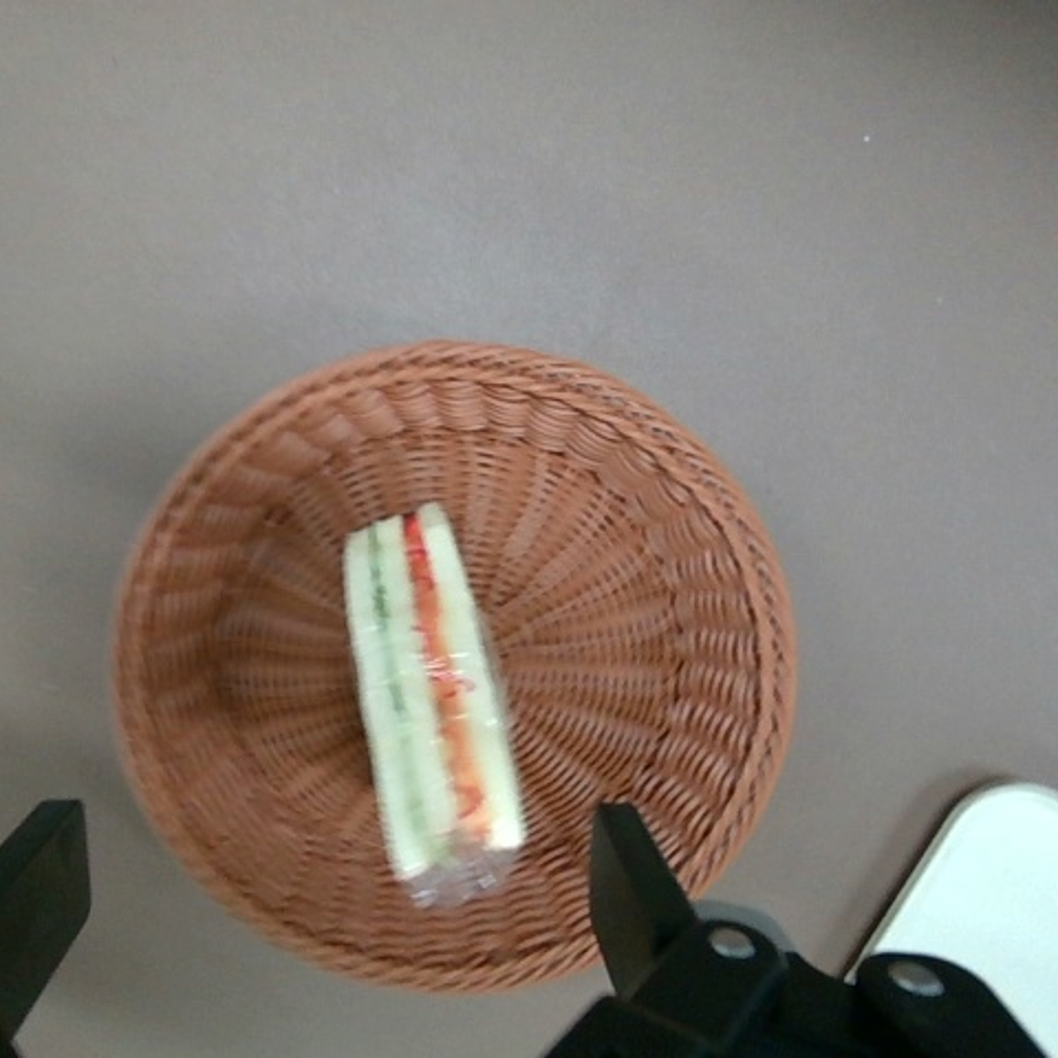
Check whether the sandwich located at 435,702 measures more than 5in from side to side.
Answer: no
The sandwich located at 435,702: how long?
Answer: ~6.1in
which is deeper the basket located at 666,662 or the sandwich located at 435,702
Answer: the basket
